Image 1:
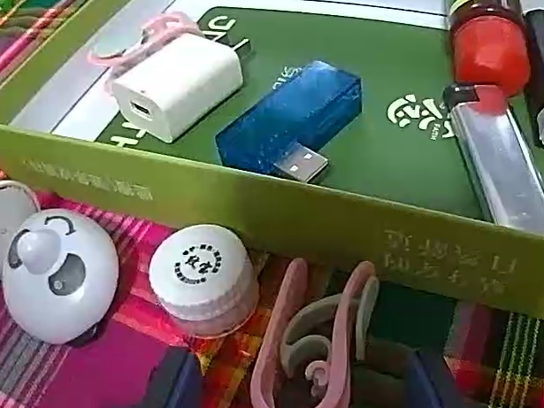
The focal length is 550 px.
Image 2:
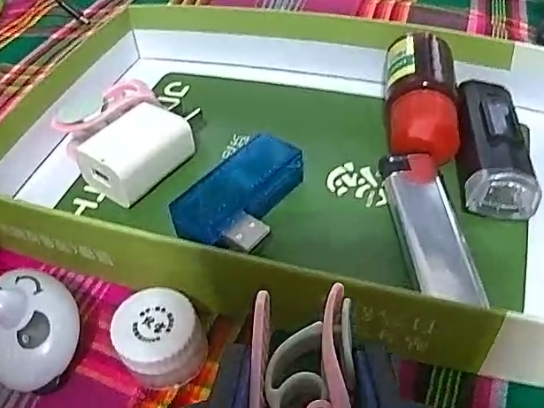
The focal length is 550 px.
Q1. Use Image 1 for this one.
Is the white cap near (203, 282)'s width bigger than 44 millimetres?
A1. no

